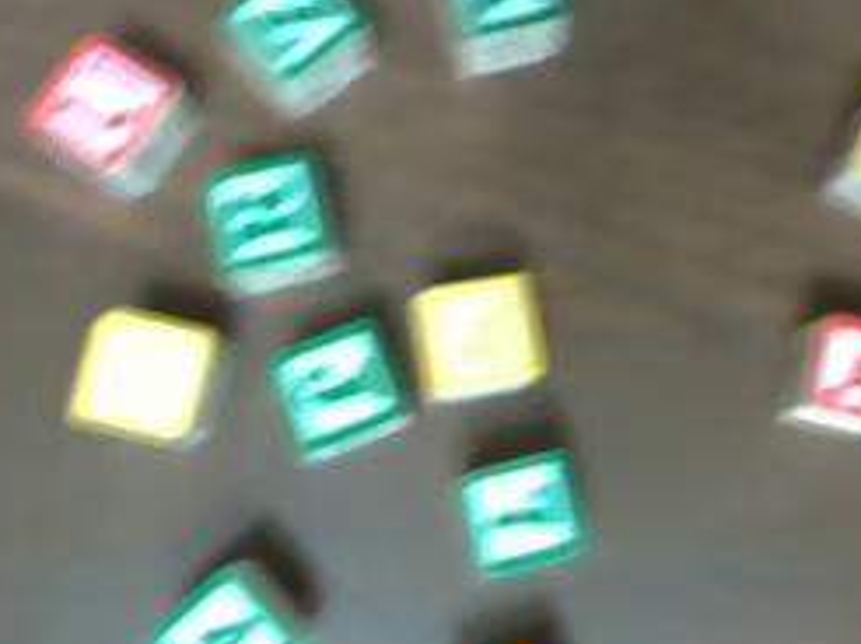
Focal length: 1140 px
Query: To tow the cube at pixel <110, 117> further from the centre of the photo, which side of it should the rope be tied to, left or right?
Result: Left
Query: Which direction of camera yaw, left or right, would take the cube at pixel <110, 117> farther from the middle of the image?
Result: Right
